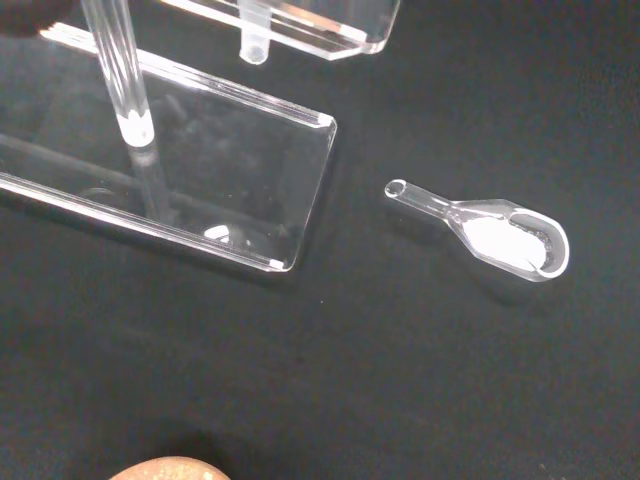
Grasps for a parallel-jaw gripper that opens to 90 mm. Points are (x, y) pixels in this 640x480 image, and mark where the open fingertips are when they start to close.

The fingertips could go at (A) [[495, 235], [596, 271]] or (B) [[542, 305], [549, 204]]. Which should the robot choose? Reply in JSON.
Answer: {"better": "B", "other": "finger_hits_object"}

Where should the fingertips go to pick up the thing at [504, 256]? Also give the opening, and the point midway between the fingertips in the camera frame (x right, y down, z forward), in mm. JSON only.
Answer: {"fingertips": [[494, 188], [555, 291]], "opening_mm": 67, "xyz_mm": [114, -1, 346]}

